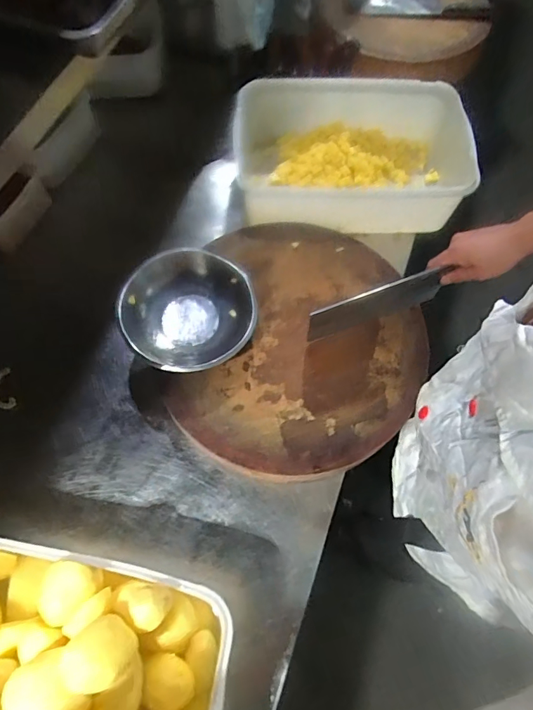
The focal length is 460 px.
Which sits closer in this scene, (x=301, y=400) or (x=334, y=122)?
(x=301, y=400)

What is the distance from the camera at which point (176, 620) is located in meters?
0.553

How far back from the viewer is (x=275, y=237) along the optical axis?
0.806m

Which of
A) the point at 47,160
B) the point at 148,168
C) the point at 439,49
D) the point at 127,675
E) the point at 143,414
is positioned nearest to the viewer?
the point at 127,675

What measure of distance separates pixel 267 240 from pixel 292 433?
344 mm

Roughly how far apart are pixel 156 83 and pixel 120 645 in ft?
4.043

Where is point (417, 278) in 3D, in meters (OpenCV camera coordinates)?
(0.220, -0.112, 0.666)

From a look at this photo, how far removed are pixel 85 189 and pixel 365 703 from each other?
160.3cm

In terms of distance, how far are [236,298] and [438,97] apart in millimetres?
633

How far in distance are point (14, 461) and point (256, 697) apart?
0.545 meters

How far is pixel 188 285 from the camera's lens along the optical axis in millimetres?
737

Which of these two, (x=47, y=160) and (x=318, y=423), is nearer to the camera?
(x=318, y=423)

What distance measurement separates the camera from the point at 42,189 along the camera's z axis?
3.168 feet

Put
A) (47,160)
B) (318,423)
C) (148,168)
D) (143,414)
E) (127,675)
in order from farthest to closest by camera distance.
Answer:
(148,168) > (47,160) > (143,414) > (318,423) > (127,675)

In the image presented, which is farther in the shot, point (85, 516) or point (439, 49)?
point (439, 49)

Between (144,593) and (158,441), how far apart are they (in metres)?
0.261

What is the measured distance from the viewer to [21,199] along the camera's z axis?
35.78 inches

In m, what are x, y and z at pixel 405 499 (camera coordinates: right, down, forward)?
(0.183, 0.190, 0.601)

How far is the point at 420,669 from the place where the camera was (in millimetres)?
1340

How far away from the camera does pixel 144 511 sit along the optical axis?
0.697 meters

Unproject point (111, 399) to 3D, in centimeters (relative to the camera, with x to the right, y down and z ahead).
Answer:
(-26.5, 7.6, 77.7)

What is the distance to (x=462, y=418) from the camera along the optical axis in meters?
0.397

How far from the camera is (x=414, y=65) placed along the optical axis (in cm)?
103.3
